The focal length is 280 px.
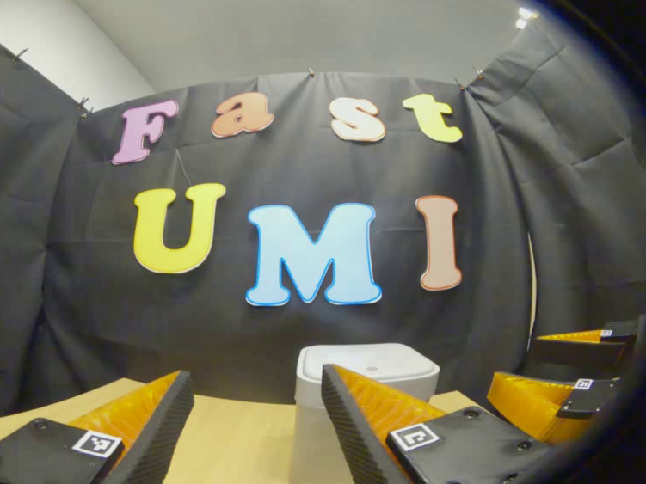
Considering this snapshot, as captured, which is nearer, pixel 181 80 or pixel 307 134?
pixel 307 134

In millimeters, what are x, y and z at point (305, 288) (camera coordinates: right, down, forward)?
(-49, 160, 826)

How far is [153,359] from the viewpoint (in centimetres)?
73.4

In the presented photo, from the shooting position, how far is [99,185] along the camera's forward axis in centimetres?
87.6

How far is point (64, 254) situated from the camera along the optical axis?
781 millimetres

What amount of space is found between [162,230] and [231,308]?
0.40 meters

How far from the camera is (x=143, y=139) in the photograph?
964 millimetres

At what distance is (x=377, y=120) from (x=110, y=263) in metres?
1.24

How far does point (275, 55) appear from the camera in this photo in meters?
2.15

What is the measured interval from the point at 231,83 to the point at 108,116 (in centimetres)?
70.6

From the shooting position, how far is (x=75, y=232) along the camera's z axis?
811 millimetres

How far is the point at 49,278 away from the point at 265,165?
110.7 cm

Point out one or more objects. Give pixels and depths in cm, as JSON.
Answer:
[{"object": "bin", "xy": [381, 368], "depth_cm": 39.2}]

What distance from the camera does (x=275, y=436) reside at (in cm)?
53.2

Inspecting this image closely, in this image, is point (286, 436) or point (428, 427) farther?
point (286, 436)

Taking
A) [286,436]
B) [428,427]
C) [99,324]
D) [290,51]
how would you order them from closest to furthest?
[428,427] < [286,436] < [99,324] < [290,51]

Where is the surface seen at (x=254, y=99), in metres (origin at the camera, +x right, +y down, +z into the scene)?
(-0.256, -0.714, 1.029)

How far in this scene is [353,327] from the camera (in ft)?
2.69
